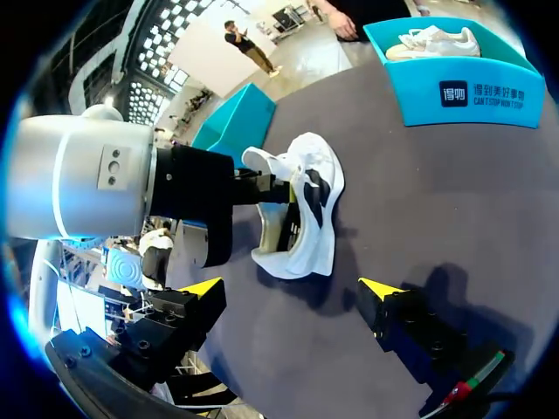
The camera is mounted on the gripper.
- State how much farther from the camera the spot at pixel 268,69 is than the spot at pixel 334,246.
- 109.0 inches
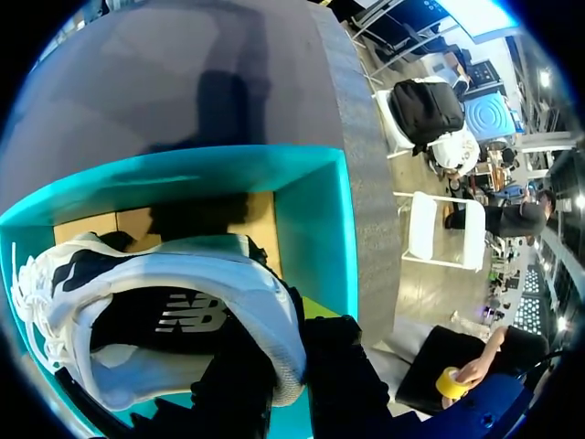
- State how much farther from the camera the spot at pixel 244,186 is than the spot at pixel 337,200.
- 2.4 inches
